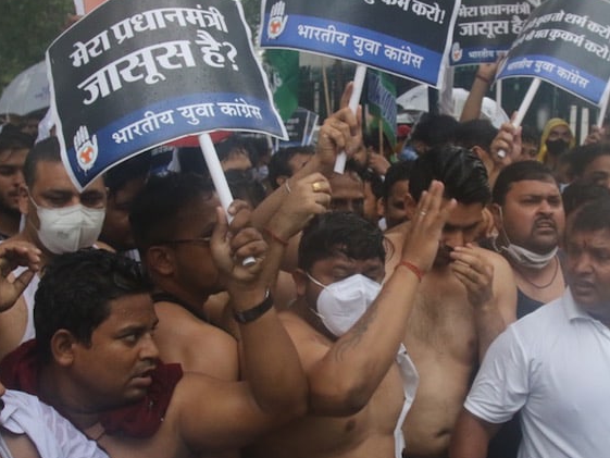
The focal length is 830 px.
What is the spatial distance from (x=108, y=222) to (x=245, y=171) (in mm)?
2484

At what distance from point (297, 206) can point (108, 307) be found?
0.72 m

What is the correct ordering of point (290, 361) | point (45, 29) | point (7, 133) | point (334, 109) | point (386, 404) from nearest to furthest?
point (290, 361) < point (386, 404) < point (7, 133) < point (334, 109) < point (45, 29)

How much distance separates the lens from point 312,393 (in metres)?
2.29

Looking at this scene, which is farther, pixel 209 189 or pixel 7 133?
pixel 7 133

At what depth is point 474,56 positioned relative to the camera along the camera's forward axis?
7.00 m

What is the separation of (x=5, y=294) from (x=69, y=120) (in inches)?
25.5

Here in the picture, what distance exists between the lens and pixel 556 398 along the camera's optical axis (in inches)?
105

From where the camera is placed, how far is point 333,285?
271 cm

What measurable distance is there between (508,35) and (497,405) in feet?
16.1

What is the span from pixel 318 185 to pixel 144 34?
70cm

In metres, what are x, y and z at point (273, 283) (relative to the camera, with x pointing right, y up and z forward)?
(-0.12, -0.21, 3.16)

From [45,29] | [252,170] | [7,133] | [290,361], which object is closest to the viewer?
[290,361]

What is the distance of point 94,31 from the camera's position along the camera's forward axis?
2437 mm

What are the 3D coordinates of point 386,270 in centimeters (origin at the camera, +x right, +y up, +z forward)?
(33, -17, 337)

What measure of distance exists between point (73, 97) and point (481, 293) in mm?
1580

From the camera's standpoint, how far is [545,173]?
3764 mm

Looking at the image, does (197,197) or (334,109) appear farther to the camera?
(334,109)

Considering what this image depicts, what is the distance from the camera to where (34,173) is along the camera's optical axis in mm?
3455

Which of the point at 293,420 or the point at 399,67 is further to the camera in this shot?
the point at 399,67

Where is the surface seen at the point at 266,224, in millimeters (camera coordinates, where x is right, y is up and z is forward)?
(-131, 15, 2911)

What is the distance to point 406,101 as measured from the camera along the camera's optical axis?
10482 millimetres

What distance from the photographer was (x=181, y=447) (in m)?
2.31
